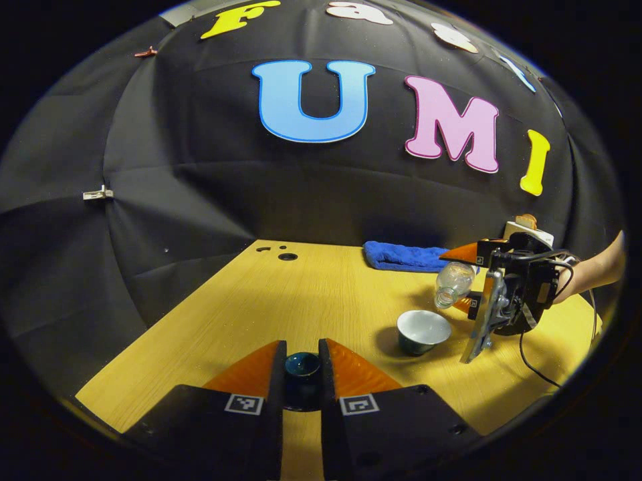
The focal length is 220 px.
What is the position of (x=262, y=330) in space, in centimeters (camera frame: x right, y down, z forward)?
(-8.7, 15.8, 29.0)

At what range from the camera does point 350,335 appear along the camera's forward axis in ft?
0.97

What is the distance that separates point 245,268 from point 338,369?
458mm

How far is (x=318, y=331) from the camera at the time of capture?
11.90 inches

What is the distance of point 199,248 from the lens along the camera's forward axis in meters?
0.63

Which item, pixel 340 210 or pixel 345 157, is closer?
pixel 345 157

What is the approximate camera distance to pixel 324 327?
31.3 centimetres

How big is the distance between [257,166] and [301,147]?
0.14 m

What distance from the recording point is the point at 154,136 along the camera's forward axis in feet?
1.46

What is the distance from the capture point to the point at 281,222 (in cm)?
65.2

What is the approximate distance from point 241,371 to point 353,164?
1.888 feet

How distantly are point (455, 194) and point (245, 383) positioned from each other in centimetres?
71.2

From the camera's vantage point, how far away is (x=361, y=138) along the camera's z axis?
0.51 meters

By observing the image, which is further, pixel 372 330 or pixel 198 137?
pixel 198 137

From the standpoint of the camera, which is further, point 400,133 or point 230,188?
point 230,188

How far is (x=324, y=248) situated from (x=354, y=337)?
40.9 centimetres

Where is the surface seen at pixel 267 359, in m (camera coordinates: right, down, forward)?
(-0.030, 0.081, 0.106)

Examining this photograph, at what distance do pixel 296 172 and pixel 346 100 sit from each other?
280 millimetres

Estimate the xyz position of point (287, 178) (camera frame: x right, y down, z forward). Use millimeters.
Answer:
(-91, -201, 576)

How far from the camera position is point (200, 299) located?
34.8 cm

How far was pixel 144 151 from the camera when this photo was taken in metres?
0.44
